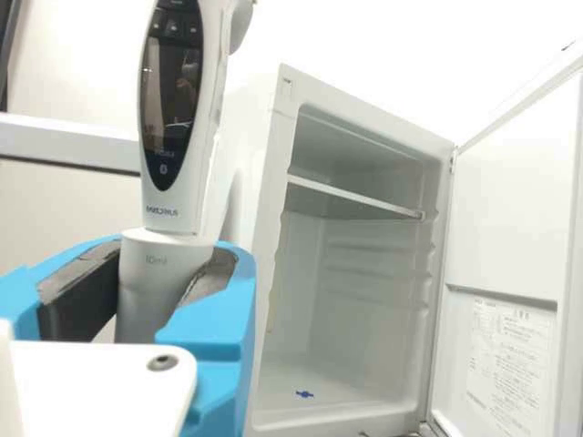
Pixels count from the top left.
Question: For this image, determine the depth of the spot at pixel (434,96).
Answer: Relative to the camera, the spot at pixel (434,96) sits at a depth of 736 mm.

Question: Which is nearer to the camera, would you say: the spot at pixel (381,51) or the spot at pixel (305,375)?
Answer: Checking the spot at pixel (381,51) against the spot at pixel (305,375), the one with less depth is the spot at pixel (305,375).

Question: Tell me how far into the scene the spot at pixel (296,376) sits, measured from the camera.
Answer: The range from the camera to the spot at pixel (296,376) is 629 mm.

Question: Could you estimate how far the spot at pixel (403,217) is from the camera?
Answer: Relative to the camera, the spot at pixel (403,217) sits at a depth of 620 mm.

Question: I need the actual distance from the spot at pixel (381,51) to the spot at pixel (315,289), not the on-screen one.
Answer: distance from the spot at pixel (381,51) to the spot at pixel (315,289) is roughly 522 mm

